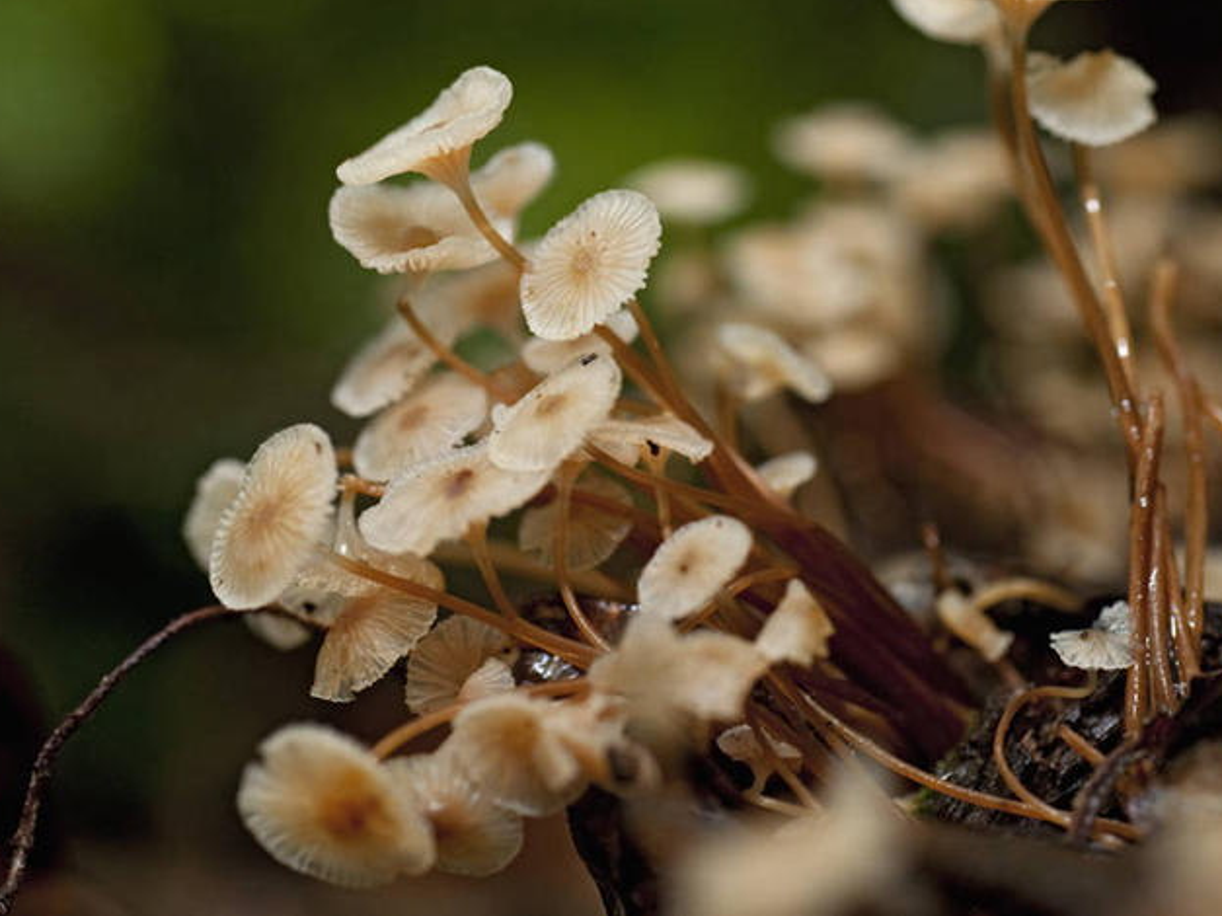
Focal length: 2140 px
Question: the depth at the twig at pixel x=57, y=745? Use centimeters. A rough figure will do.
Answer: 12 cm or so.

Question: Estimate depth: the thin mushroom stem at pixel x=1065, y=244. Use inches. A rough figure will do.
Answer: Close to 5 in.

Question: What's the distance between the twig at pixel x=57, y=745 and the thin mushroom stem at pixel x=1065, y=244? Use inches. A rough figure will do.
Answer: About 3 in apart.

